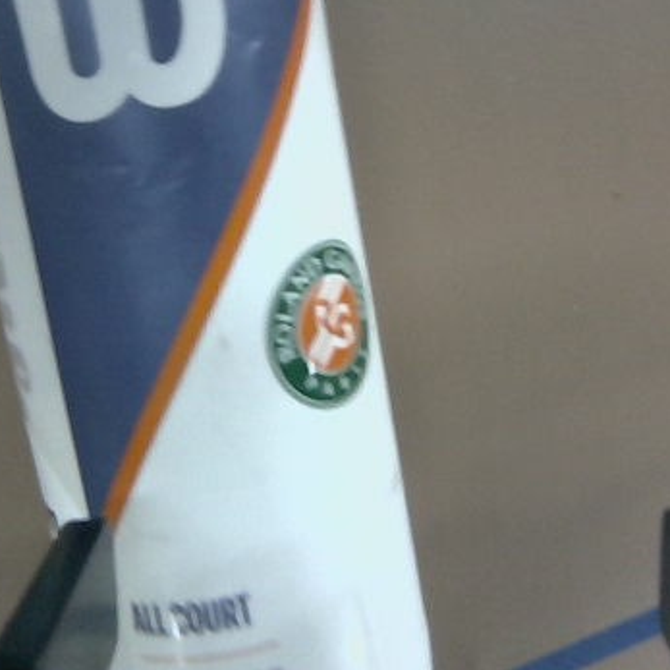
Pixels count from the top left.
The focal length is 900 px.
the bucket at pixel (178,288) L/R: Left.
